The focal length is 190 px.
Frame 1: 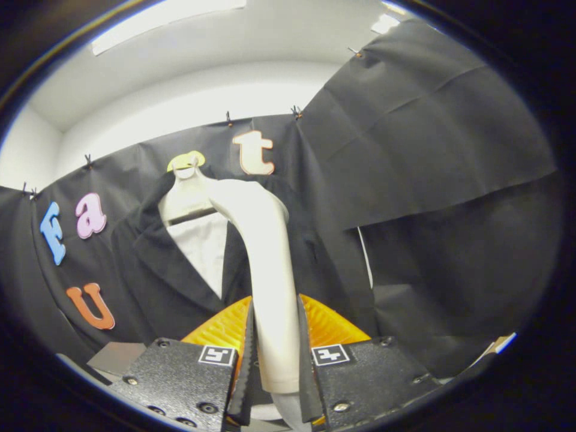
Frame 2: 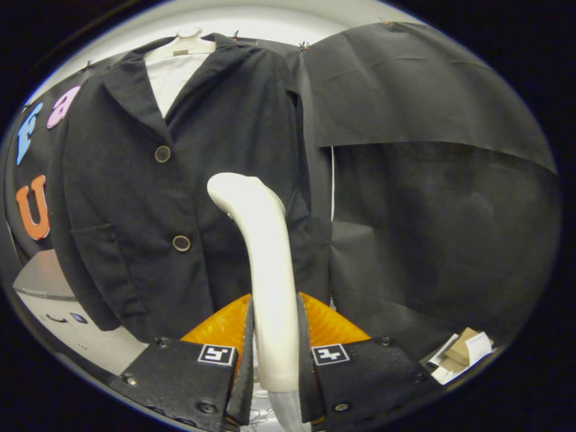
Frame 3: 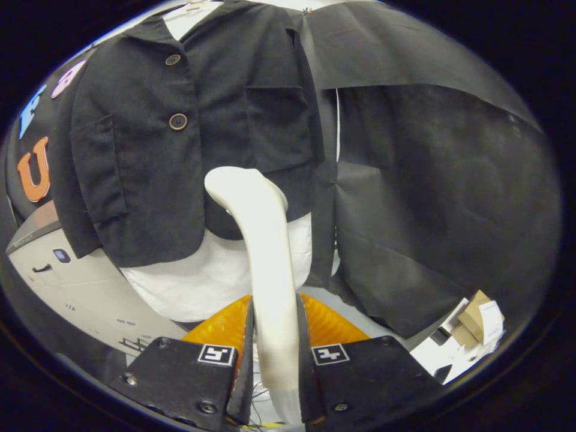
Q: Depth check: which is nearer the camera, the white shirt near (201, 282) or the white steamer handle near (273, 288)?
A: The white steamer handle
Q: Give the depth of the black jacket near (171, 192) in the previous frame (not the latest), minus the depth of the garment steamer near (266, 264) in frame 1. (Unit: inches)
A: 2.7 inches
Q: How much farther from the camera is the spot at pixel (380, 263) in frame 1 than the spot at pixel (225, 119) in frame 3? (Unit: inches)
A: 24.5 inches
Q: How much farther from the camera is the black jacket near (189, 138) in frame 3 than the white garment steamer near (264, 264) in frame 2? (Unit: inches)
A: 2.5 inches
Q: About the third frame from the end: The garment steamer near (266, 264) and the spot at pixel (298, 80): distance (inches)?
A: 57.3 inches
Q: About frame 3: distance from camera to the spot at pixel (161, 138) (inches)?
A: 6.9 inches
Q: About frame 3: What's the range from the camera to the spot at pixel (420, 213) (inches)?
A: 24.3 inches
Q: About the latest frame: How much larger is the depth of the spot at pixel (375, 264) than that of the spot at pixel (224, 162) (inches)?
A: 25.6 inches
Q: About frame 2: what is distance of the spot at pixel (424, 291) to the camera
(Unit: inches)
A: 23.2 inches
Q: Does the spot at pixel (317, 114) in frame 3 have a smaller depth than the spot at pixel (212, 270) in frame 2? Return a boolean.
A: False
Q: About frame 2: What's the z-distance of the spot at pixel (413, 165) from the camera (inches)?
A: 20.0 inches
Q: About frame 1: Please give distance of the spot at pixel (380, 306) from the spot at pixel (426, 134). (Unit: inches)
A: 36.7 inches
